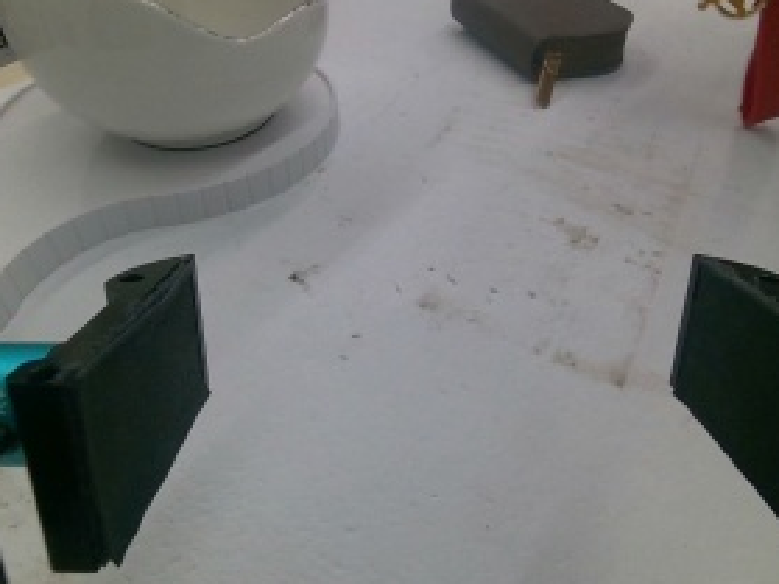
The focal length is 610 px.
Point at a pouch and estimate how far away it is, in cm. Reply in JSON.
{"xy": [540, 18], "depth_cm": 36.4}
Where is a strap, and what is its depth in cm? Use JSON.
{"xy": [769, 32], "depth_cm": 29.2}
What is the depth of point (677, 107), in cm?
34.6
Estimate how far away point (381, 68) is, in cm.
38.2
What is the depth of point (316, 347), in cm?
20.5
